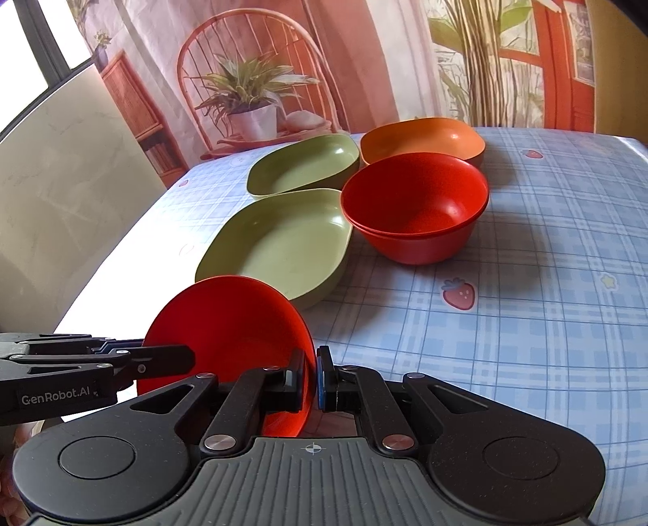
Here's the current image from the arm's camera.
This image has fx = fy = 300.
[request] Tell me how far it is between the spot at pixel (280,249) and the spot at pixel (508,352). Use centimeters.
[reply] Approx. 22.6 centimeters.
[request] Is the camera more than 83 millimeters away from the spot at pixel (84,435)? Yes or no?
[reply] No.
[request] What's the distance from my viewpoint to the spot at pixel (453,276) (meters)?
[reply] Approx. 0.218 meters.
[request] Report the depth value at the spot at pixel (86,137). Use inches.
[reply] Approx. 31.2 inches.
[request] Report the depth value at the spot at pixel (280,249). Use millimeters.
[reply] Approx. 302 millimeters.
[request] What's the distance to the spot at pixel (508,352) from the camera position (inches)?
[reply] Approx. 6.4 inches.
